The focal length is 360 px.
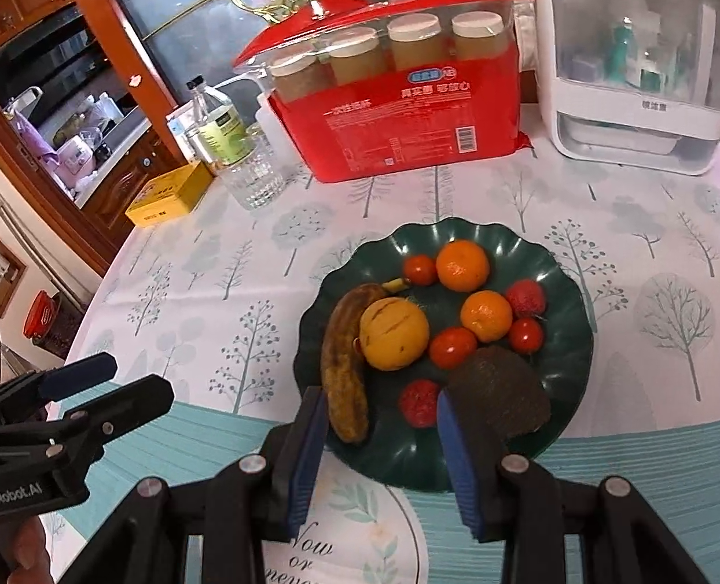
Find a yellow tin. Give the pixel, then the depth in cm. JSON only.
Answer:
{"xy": [167, 196], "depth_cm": 54.6}

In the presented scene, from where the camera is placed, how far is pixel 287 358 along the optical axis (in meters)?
0.327

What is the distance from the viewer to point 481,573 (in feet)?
0.568

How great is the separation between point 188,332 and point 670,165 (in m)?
0.644

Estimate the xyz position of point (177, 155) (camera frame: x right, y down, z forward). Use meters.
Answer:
(-0.405, -0.302, 0.667)

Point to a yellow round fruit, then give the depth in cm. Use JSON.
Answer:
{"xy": [394, 333], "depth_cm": 24.3}

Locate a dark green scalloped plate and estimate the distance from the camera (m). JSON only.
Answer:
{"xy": [566, 358], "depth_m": 0.221}

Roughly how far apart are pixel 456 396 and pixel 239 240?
418 millimetres

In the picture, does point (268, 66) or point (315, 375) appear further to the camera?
point (268, 66)

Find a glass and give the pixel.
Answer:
[254, 178]

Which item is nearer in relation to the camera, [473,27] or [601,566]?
[601,566]

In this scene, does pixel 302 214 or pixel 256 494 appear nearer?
pixel 256 494

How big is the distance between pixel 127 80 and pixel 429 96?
0.632 meters

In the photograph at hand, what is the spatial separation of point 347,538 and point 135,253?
0.603 metres

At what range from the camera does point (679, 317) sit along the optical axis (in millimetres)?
216

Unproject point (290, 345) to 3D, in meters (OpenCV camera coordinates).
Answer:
(-0.067, 0.051, 0.334)

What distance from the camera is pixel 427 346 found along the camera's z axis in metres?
0.279

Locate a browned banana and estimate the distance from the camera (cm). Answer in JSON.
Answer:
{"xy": [344, 363], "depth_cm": 25.9}

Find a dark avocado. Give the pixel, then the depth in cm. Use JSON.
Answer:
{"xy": [503, 387], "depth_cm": 19.6}

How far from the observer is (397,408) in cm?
25.9

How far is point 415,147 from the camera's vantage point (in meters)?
0.400

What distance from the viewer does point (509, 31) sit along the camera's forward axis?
26.8 centimetres

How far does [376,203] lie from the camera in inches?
16.33
